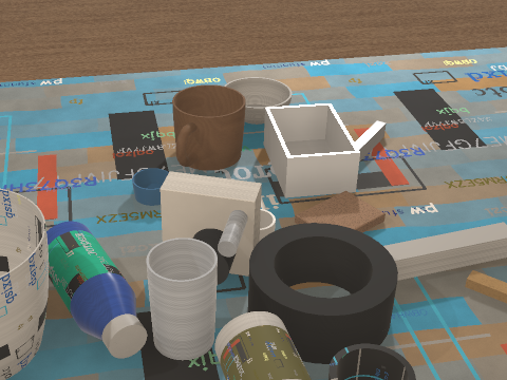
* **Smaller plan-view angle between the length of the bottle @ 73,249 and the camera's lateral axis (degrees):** 58
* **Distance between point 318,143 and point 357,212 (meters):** 0.145
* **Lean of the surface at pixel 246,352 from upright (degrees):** 59
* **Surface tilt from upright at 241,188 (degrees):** 90
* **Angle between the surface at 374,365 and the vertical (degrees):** 1
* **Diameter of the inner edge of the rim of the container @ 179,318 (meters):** 0.048
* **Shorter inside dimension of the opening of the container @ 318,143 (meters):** 0.064
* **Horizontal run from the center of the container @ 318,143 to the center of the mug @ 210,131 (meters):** 0.107
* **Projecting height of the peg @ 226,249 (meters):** 0.043
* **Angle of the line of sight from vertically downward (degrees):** 57
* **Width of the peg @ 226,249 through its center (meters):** 0.015
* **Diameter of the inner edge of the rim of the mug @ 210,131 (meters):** 0.072
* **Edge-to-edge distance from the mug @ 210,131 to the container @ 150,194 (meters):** 0.016
